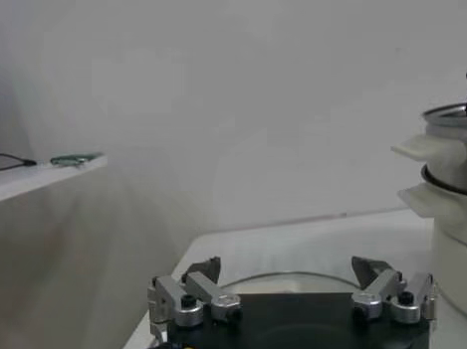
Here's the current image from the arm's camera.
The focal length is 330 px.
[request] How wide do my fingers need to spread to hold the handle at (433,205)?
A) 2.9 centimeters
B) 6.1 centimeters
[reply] A
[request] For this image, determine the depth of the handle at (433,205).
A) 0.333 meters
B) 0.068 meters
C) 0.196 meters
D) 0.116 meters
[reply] A
